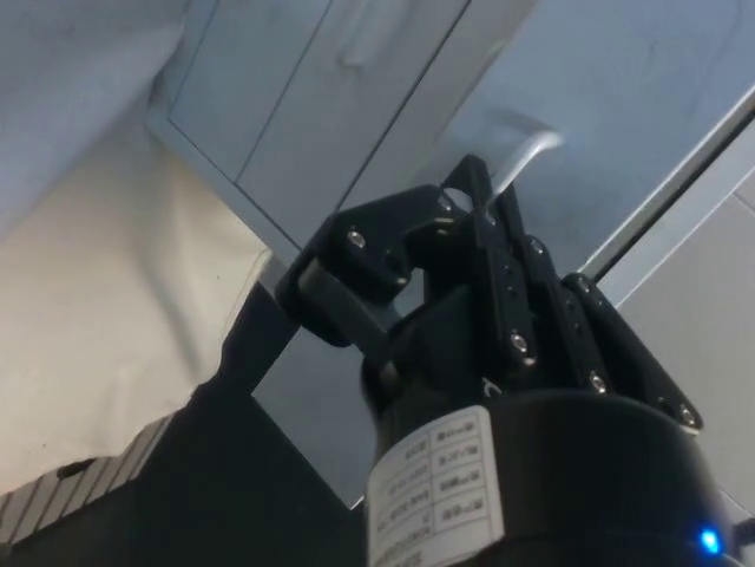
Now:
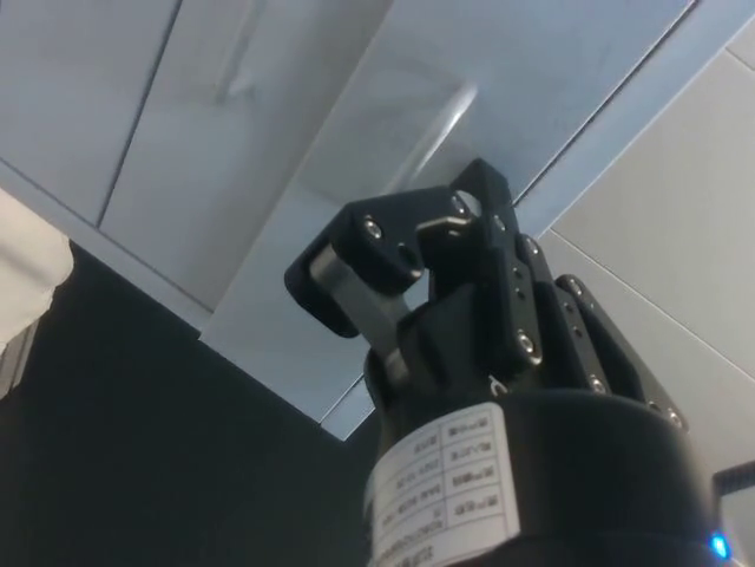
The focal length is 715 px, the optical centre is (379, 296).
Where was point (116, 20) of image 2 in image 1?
[368, 98]
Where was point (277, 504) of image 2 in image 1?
out of view
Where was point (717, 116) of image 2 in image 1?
out of view
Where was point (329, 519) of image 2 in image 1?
out of view
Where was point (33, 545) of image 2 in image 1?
out of view
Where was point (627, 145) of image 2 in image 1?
[735, 187]
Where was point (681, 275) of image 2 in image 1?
out of view
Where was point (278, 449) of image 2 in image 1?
out of view
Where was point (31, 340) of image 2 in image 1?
[161, 435]
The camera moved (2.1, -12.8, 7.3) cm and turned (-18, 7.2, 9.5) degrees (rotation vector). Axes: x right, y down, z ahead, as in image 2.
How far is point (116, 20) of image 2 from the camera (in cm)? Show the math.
In image 1: (368, 98)
Lens distortion: small
With the camera's turn undone = (368, 98) rotated by (18, -7.2, -9.5) degrees = (209, -167)
Disparity in y = -167 - 20 = -187 px
Pixels from centre = -167 - 296 = -463 px
Depth = (focal length * move down - pixels from centre * move ahead) / disparity = (715 * (-12.8) - (-463) * 7.3) / (-187) = (-9152 - (-3379.9)) / (-187) = -5772.1 / (-187) = 30.9 cm
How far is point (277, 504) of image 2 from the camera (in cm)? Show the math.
In image 1: out of view, so can't triangulate
Estimated depth: about 114.7 cm
